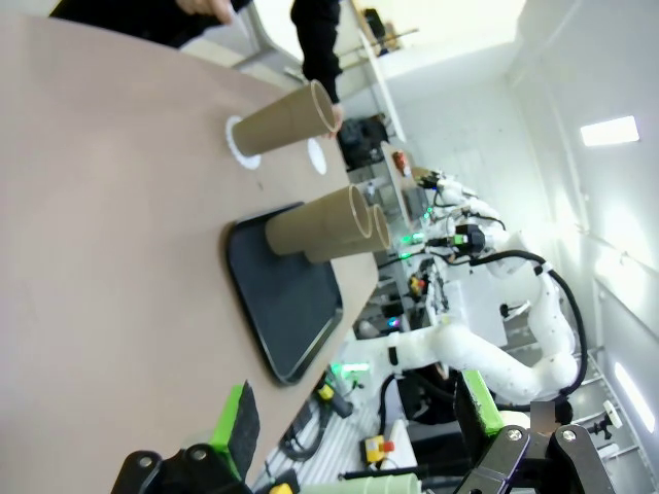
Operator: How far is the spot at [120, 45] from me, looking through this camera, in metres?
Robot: 0.378
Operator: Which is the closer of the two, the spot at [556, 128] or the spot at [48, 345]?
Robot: spot at [48, 345]
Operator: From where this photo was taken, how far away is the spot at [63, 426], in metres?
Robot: 0.224
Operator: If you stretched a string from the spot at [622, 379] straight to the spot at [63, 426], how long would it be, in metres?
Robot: 4.430
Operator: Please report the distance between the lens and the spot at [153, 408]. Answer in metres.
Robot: 0.320
